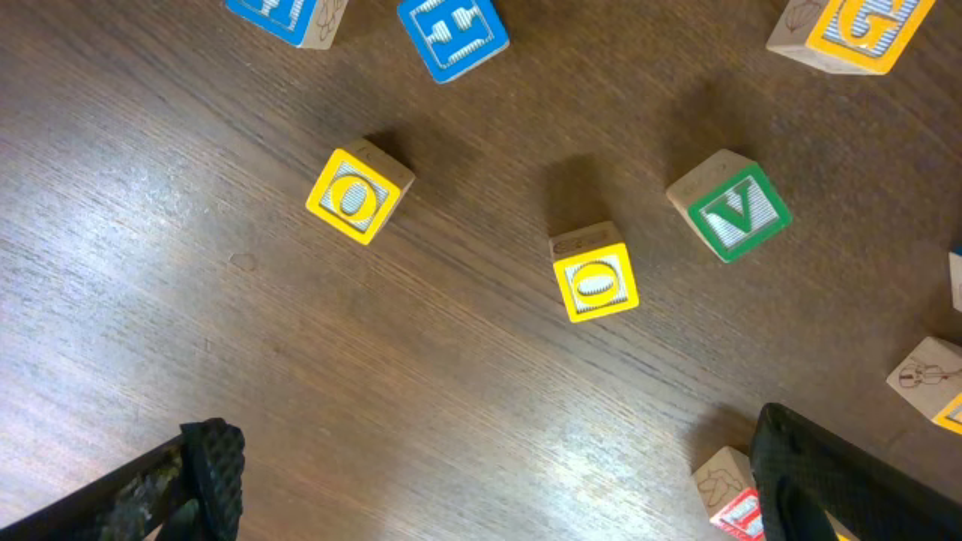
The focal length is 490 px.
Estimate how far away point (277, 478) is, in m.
0.31
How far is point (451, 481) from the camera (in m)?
0.29
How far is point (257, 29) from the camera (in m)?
0.20
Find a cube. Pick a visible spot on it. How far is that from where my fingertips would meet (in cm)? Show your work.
Where the fingertips would meet: at (476, 443), depth ≈ 9.5 cm
Cube: at (589, 250), depth ≈ 20.1 cm
Ahead = object depth − fingertip depth = 20.1 − 9.5 = 10.6 cm
Right of the fingertips ≈ 4.6 cm
Down from the fingertips ≈ -4.2 cm
Distance = √(ahead² + right² + down²) = √(10.6² + 4.6² + (-4.2)²) = 12.3 cm
